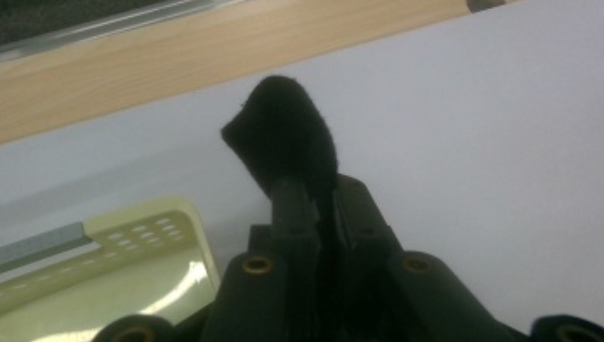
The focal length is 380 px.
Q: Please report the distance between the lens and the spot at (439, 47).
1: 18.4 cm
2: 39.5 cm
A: 2
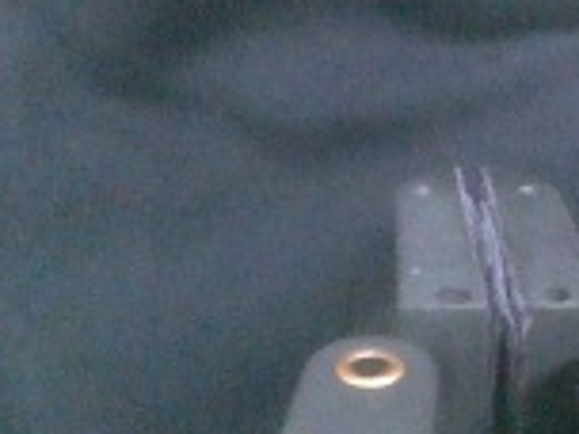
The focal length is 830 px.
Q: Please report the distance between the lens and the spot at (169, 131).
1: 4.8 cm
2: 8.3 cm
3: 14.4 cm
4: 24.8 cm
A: 3
